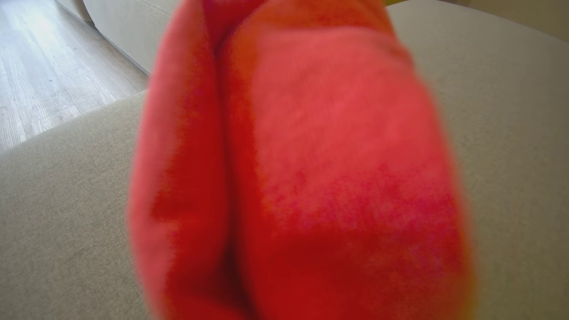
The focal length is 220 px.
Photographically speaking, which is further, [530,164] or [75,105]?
[75,105]

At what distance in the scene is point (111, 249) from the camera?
133 mm

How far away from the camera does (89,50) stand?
0.985 metres

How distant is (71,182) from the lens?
0.546 ft

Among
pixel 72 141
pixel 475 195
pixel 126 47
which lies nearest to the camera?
pixel 475 195

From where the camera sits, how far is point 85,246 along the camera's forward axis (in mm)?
135

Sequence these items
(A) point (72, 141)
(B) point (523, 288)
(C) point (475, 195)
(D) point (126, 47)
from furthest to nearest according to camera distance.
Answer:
(D) point (126, 47)
(A) point (72, 141)
(C) point (475, 195)
(B) point (523, 288)

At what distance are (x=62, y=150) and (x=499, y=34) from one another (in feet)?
1.958

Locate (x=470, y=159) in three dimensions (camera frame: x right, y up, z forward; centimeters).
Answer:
(15.0, 0.0, 17.4)

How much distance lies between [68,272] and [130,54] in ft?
2.790

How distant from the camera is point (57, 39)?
3.458 ft

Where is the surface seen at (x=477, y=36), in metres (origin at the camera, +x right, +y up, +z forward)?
(0.296, 0.188, 0.323)

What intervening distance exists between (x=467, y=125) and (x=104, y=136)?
333mm

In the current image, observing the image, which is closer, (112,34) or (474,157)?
(474,157)

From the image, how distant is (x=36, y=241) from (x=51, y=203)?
0.092 feet

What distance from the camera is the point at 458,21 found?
360 mm

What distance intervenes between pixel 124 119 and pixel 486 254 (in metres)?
0.306

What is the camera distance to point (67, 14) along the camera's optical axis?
1.241m

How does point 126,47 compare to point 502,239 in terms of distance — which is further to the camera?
point 126,47

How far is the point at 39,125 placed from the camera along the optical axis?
0.687 meters

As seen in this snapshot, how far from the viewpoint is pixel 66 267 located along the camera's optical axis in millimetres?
128

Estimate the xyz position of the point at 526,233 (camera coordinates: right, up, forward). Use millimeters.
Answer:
(161, -49, 138)

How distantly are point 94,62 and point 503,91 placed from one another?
1309 millimetres
